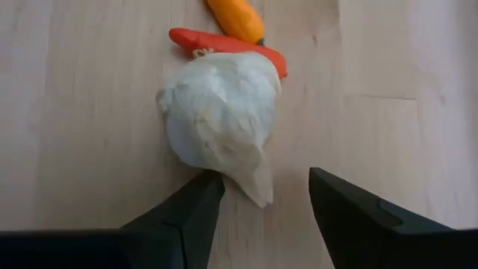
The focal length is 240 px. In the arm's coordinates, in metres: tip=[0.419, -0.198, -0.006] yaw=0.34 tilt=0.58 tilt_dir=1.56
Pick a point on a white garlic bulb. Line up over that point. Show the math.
White garlic bulb: at (220, 123)
Where the gripper would land: (263, 177)
Error right in the image ≈ -0.024 m
Error up in the image ≈ 0.015 m
Image right, in the arm's axes = (cos(yaw), sin(yaw)) = (cos(0.34), sin(0.34)) = (0.943, 0.333)
Image up, in the arm's axes = (-sin(yaw), cos(yaw)) = (-0.333, 0.943)
Move = error right × image right + error up × image up = -0.024 × (0.943, 0.333) + 0.015 × (-0.333, 0.943) = (-0.028, 0.006) m
New position = tip + move = (0.419, -0.198) + (-0.028, 0.006) = (0.391, -0.192) m
Distance to move = √((-0.028)² + 0.006²) = 0.029 m
Already lined up (within 0.02 m)? 0.029 ≥ 0.02, so no
